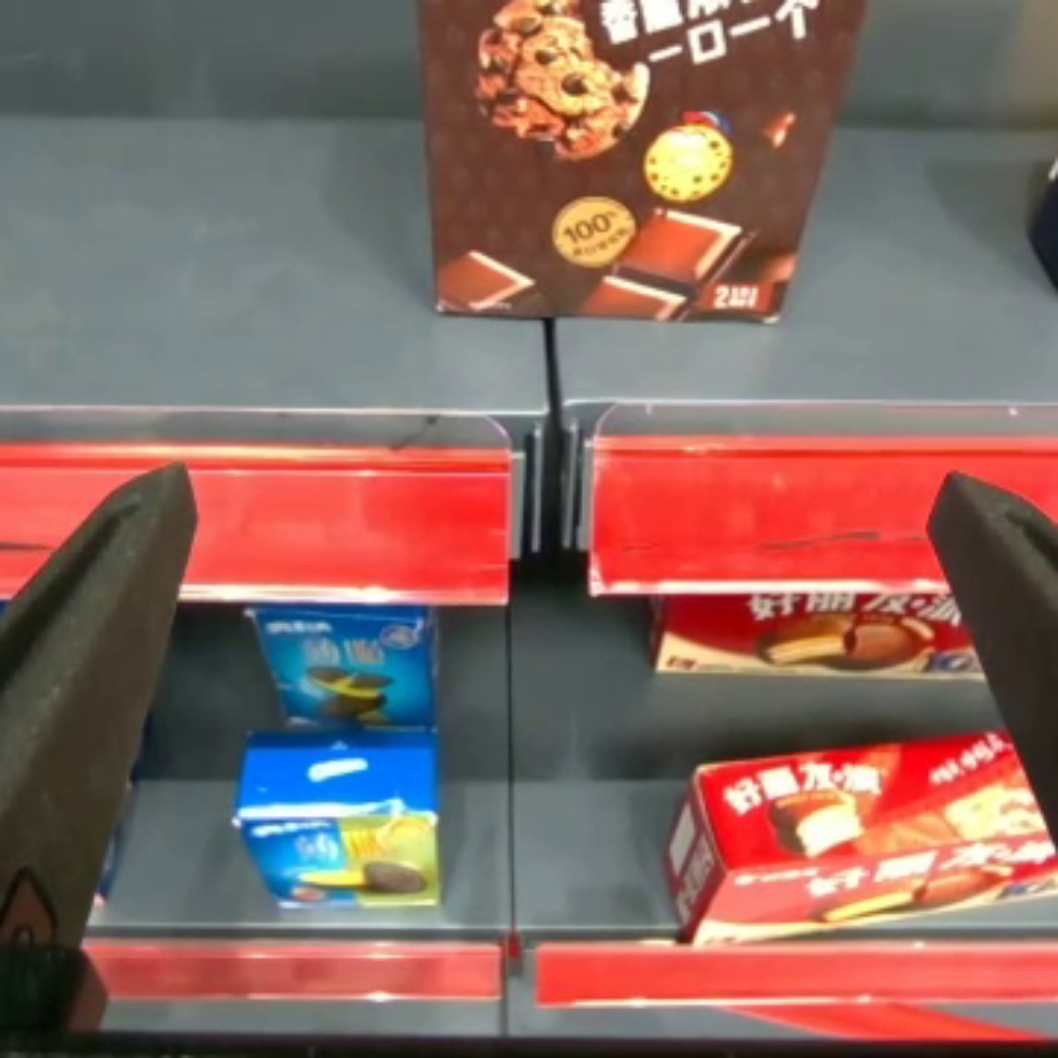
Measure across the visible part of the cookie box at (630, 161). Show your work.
Actual size ~ 8.4 cm
Edge pixels: (430, 161), (824, 161)
Apparent size = 824 - 430 = 394 px
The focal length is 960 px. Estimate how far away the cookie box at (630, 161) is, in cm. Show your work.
Distance = focal length * actual size / apparent size = 960 * 8.4 / 394 = 20.5 cm
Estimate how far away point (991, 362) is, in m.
0.228
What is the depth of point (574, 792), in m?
0.561
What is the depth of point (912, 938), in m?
0.503
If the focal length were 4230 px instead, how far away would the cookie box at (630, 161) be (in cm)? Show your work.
Distance = focal length * actual size / apparent size = 4230 * 8.4 / 394 = 90.2 cm
